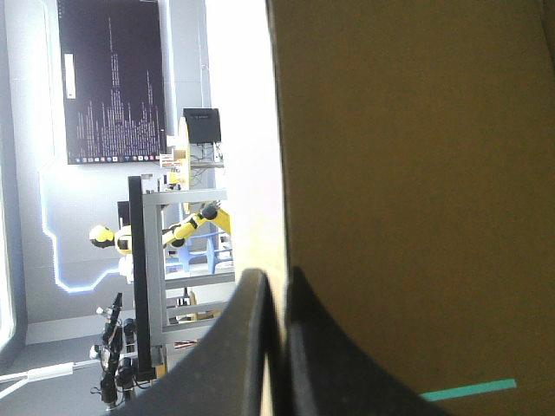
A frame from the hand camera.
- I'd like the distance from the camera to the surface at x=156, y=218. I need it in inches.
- Somewhere near 72.1 inches.
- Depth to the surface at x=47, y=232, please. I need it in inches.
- It's about 210.0 inches away.
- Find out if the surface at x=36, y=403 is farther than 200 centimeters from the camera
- yes
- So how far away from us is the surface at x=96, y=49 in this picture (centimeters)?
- Estimated at 537.6 centimeters.
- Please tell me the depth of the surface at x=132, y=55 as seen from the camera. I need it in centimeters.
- About 550.0 centimeters.
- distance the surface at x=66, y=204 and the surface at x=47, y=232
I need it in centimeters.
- Roughly 40.4 centimeters.
